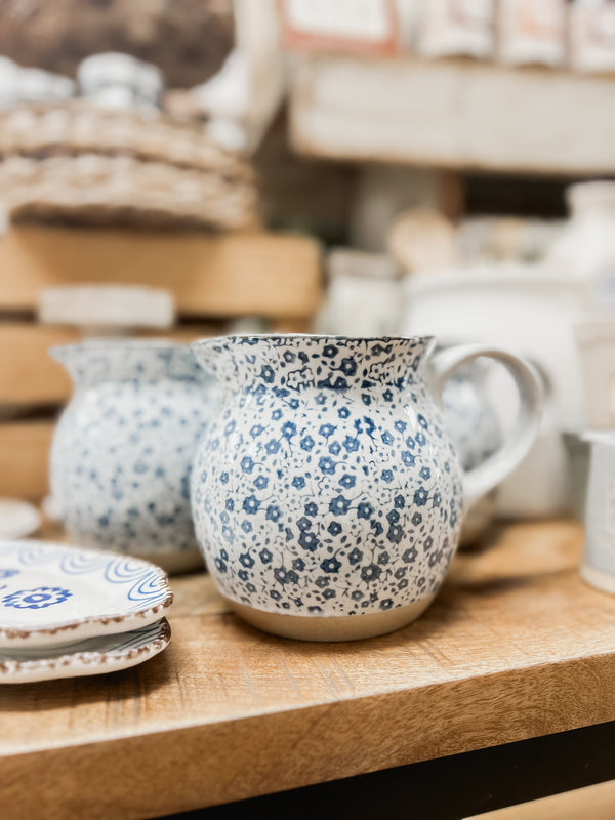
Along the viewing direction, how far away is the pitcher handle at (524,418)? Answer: 55.8 cm
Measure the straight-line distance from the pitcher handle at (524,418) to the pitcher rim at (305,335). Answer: 16.4 cm
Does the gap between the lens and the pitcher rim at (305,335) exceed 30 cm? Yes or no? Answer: Yes
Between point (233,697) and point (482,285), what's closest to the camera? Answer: Point (233,697)
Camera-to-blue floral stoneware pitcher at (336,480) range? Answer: 45.8 cm
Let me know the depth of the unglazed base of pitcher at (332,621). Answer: 47.3 cm
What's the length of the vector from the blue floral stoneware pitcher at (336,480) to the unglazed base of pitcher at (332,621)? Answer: 7.4 cm
